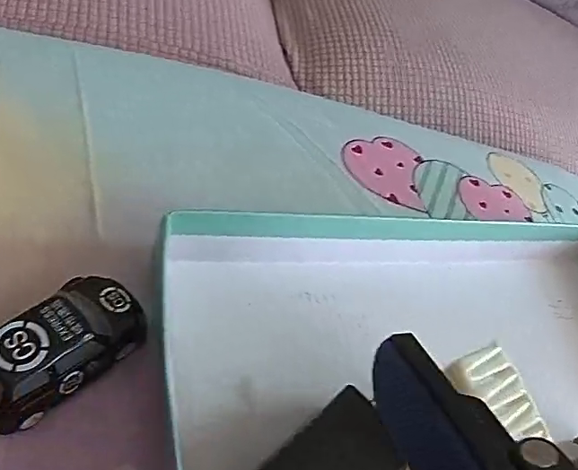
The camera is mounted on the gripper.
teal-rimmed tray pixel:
(x=380, y=222)
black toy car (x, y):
(x=56, y=350)
